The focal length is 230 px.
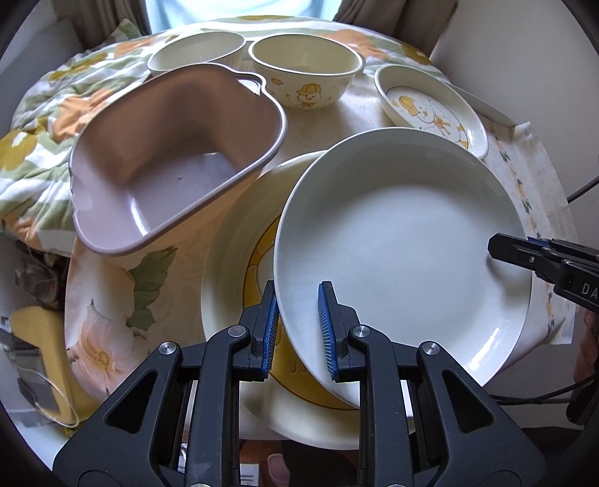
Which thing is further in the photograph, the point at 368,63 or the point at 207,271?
the point at 368,63

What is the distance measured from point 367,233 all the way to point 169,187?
0.508ft

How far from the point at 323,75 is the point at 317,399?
23.4cm

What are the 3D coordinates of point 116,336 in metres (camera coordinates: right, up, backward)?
(-0.131, -0.076, -0.112)

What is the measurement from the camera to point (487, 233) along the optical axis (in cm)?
13.6

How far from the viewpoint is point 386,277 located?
0.131m

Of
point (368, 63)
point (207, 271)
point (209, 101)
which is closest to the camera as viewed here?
point (207, 271)

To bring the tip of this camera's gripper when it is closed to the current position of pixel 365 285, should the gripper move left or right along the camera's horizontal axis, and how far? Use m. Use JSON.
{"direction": "right", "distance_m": 0.038}

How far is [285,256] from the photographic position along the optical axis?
114mm

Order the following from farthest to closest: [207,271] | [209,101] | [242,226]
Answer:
[209,101]
[242,226]
[207,271]

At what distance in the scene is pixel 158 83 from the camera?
0.139m

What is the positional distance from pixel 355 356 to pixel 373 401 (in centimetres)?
2.2

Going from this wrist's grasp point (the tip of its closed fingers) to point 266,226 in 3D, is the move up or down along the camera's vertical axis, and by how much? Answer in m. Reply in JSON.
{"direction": "up", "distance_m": 0.037}

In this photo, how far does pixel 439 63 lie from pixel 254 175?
137.1 centimetres

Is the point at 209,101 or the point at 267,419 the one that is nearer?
the point at 267,419

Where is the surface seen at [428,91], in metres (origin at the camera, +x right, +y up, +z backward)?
(0.194, 0.209, -0.264)

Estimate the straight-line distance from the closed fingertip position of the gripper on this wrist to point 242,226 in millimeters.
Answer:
51

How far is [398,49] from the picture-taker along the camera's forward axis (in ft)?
2.329

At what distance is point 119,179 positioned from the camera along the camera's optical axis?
0.154 meters

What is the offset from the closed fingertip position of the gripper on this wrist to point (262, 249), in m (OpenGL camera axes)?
(-0.024, 0.022, -0.018)

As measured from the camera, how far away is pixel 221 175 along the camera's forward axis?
174 mm

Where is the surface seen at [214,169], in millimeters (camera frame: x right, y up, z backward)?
(-70, 49, -175)

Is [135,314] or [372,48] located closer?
[135,314]

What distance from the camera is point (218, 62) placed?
0.538 feet

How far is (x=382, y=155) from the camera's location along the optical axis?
14.4 cm

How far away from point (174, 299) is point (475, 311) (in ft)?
0.666

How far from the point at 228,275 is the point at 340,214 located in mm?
75
